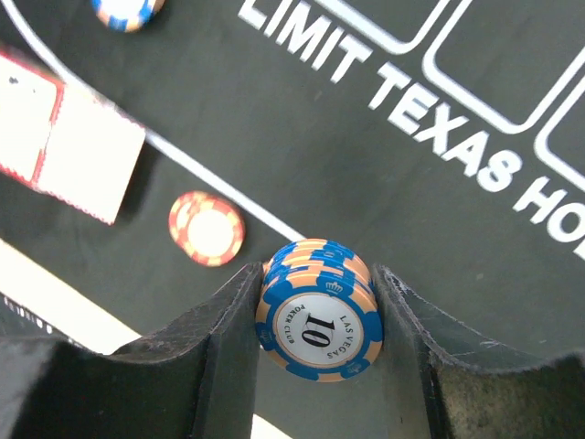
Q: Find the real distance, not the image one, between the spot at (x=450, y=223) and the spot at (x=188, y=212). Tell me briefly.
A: Close to 6.3 inches.
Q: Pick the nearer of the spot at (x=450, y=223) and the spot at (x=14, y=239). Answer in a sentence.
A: The spot at (x=450, y=223) is closest.
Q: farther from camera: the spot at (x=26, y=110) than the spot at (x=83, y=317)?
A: No
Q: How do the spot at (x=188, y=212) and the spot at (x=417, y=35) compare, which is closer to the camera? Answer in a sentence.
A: The spot at (x=417, y=35) is closer.
